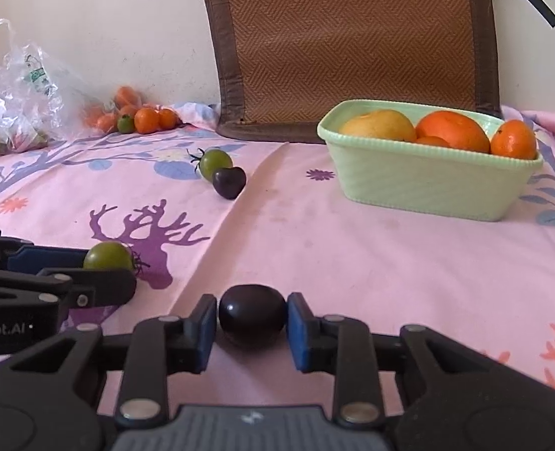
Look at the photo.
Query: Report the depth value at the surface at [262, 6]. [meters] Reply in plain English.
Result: Looking through the camera, the surface at [262, 6] is about 0.442 m away.
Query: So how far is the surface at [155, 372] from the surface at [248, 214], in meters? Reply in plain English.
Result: Taking depth into account, the surface at [155, 372] and the surface at [248, 214] are 0.197 m apart.
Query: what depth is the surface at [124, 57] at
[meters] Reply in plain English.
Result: In this image, the depth of the surface at [124, 57] is roughly 0.531 m.
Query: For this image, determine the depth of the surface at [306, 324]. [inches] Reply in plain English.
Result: The surface at [306, 324] lies at roughly 4.2 in from the camera.
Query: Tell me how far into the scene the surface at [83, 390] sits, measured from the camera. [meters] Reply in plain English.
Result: Along the camera's viewing axis, the surface at [83, 390] is 0.063 m out.
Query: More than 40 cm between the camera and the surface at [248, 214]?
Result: no
